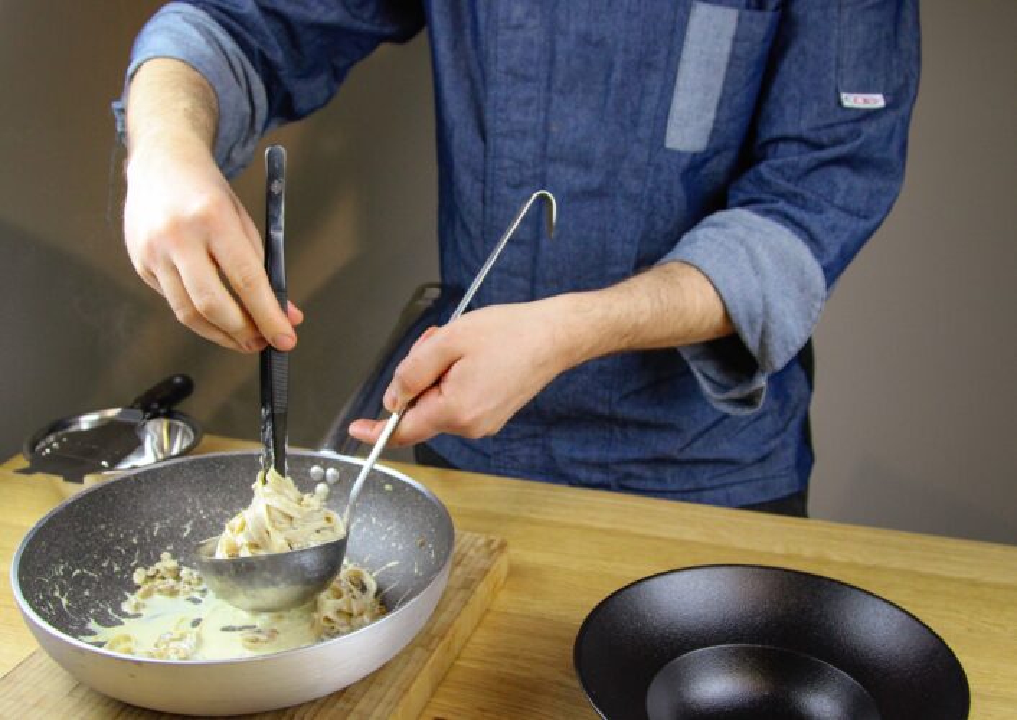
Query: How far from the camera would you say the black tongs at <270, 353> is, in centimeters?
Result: 111.6
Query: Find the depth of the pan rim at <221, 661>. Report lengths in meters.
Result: 0.946
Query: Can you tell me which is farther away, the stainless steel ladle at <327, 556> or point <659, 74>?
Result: point <659, 74>
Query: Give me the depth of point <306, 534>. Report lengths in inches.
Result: 43.4
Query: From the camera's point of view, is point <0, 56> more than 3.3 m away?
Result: no
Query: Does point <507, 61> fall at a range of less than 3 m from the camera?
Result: yes
